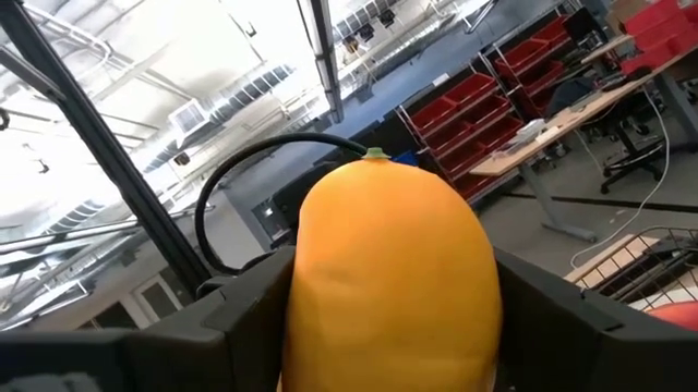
Question: how far past pixel (516, 147) is pixel (348, 47), depth-wise
I need it in feet. Leave out the unit.
Answer: 6.4

Question: Estimate, in the real 3D scene, the distance from pixel (516, 147) to pixel (32, 278). I need it in feet. Leave out the unit.
Answer: 19.0

Question: I need to know: is pixel (177, 76) over 9 feet from the camera? Return a boolean.
Answer: true

Question: What's the range from the camera to pixel (131, 296) in feet? Leave out the unit.
Answer: 16.9

Question: how about pixel (32, 278), is it farther than 30 feet from the camera
Return a boolean.
Answer: false

Question: Work out how far pixel (313, 54) is from the camera's viewpoint. I need it in feet. Leave out the unit.
Answer: 9.7

